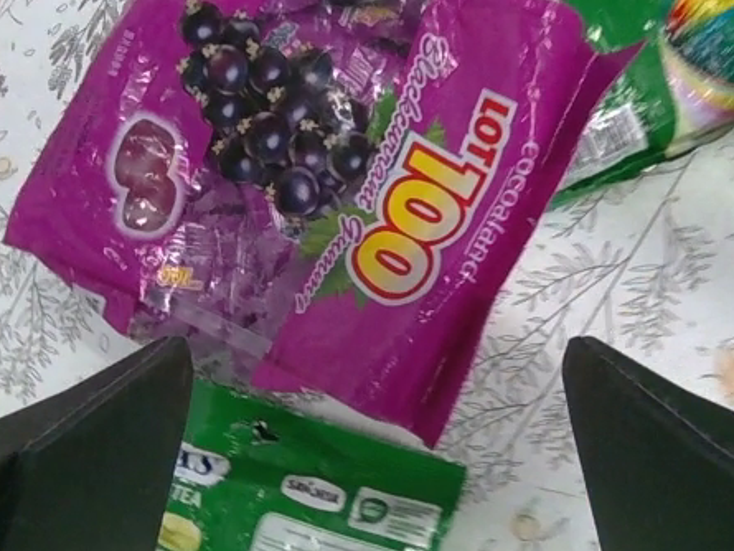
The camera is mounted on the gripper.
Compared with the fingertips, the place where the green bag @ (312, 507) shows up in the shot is lower.
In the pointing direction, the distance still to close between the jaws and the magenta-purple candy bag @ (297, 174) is 80 mm.
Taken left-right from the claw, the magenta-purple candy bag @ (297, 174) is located 27 mm left.
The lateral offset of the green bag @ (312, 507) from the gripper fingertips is 25 mm left.
